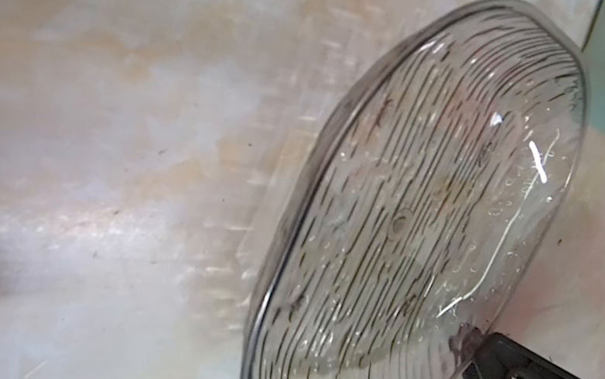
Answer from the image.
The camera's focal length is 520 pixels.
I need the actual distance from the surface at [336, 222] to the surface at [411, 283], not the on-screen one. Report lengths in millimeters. 61 millimeters
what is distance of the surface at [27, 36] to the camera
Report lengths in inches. 3.5 inches
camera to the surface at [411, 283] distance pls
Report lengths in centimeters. 21.2 centimeters
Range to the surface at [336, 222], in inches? 6.6 inches
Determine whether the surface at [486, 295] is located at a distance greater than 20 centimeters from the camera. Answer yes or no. yes
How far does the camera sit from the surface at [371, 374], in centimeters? 22.4 centimeters
